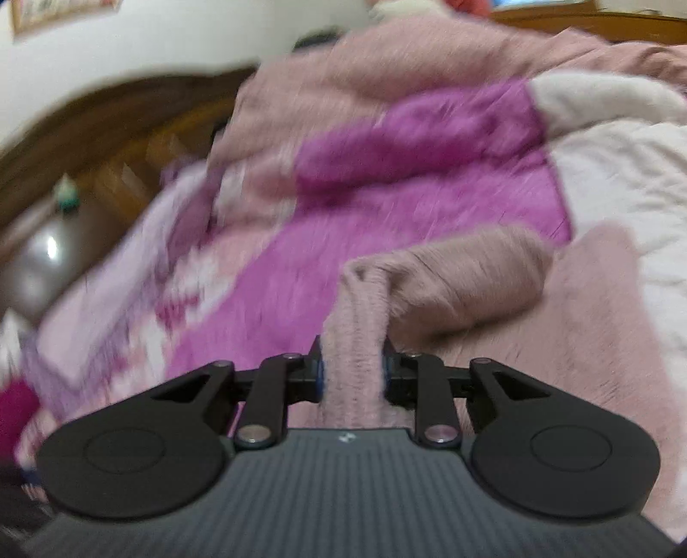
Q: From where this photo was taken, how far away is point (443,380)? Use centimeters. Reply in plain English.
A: Somewhere near 8.0 centimeters.
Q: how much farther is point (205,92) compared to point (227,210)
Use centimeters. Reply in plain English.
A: About 66.6 centimeters.
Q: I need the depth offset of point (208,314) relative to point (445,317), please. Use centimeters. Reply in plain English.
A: The gap is 23.5 centimeters.
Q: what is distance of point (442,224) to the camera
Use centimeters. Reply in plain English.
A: Estimated at 34.5 centimeters.
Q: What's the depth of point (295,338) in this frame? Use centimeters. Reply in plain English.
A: It's 28.3 centimeters away.
